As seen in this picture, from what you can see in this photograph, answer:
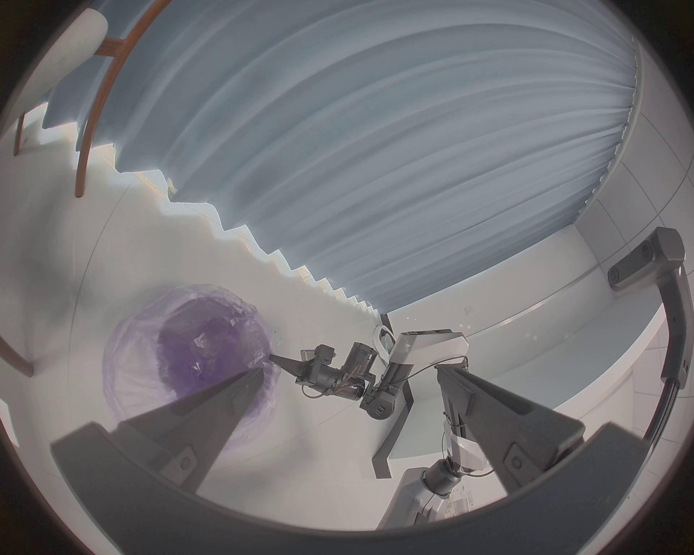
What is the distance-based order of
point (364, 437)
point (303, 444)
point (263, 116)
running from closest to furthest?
point (263, 116) → point (303, 444) → point (364, 437)

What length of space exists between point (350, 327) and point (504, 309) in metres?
1.560

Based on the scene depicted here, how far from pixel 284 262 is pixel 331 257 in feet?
0.809

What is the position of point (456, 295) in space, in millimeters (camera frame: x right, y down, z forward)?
(1146, 174, 1798)

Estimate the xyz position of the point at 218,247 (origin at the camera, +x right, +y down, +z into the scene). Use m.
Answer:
(-0.465, -0.113, 0.591)

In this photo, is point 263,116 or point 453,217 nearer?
point 263,116

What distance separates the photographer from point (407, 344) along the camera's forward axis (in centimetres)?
34.3

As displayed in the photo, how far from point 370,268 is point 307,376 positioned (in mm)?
877

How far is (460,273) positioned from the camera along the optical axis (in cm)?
157.8

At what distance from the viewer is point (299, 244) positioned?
2.744 feet

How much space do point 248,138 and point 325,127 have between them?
21.2 cm

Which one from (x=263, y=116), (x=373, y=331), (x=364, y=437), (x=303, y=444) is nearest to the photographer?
(x=263, y=116)

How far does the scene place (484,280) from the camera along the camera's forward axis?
1669 mm

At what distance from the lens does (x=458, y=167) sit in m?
0.577

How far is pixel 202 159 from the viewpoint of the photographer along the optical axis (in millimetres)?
351

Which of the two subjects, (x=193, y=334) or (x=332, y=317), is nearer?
(x=193, y=334)

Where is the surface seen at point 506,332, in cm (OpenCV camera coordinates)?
(157.4, 53.6, 146.3)

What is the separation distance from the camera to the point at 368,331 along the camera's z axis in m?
1.614

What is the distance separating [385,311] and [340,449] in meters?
1.485

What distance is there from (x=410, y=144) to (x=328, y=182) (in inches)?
11.99

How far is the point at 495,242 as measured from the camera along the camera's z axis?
1175 millimetres

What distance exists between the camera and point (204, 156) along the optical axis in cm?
34.8

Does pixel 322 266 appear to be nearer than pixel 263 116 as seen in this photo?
No
